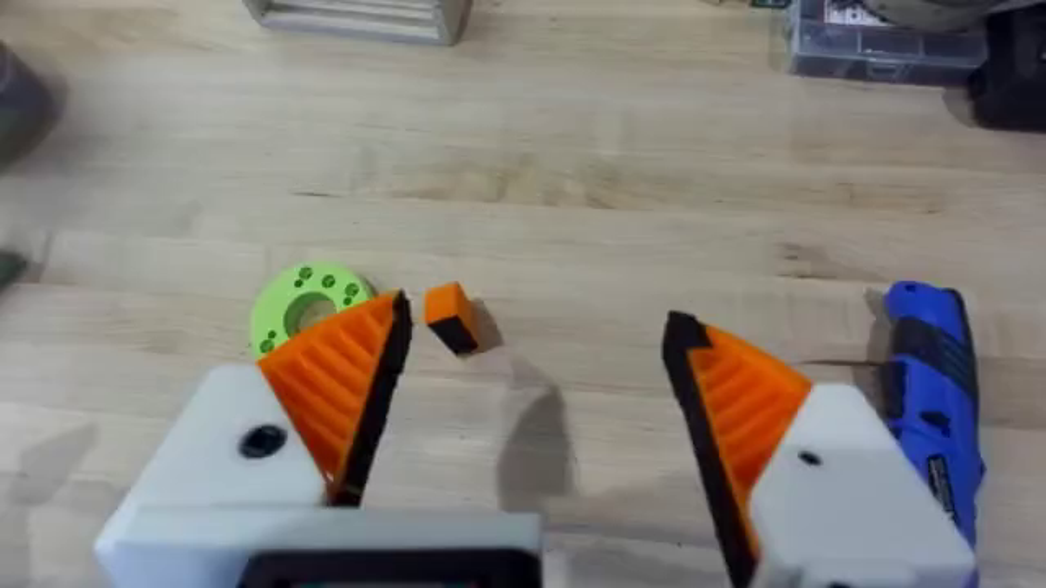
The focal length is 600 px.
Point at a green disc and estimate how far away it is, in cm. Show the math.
Position in the image: (314, 286)
Opposite edges: (251, 325), (352, 271)
Size in the image = sqrt((352 - 251)^2 + (325 - 271)^2) = 115 px
True size: about 7.9 cm
Distance from the camera = focal length * true size / size in the image = 600 * 7.9 / 115 = 41.2 cm
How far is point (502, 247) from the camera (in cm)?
44.2
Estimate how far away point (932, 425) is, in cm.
34.2
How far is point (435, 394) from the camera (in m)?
0.410
